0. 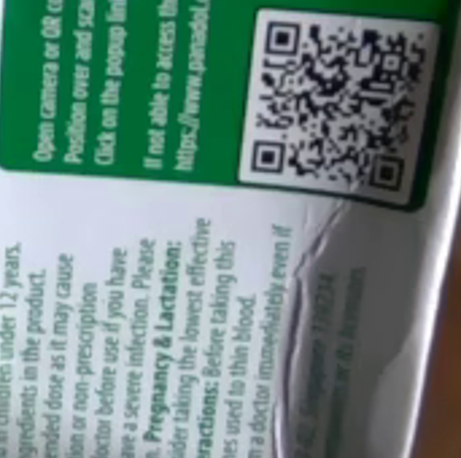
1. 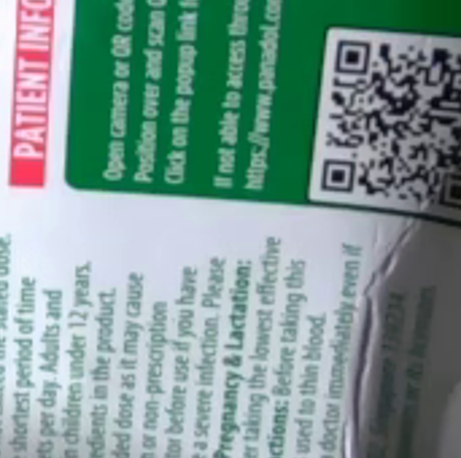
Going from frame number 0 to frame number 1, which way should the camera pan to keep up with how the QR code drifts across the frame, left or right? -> Right.
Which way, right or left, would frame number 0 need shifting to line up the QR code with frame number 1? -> Right.
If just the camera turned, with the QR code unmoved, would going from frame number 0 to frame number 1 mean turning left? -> Yes.
